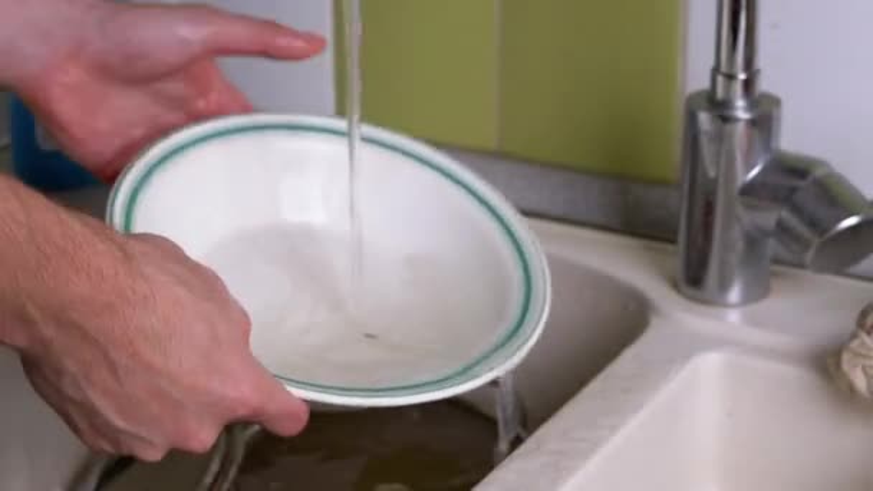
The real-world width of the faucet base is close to 4.8 cm.
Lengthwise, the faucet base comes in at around 10.0 cm.
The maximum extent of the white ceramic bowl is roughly 22.5 cm.
